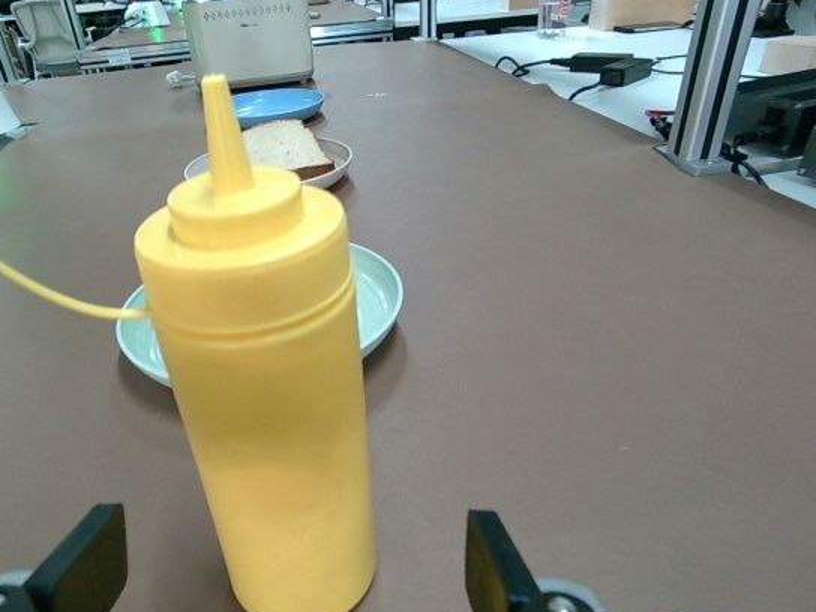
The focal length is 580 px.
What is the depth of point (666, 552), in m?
0.245
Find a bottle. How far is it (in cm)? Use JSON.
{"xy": [243, 255], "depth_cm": 14.7}
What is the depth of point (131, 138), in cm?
92.7
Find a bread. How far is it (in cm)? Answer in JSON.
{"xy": [284, 143], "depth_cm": 72.2}
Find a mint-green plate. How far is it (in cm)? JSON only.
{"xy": [377, 279], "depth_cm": 43.7}
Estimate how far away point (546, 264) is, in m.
0.471
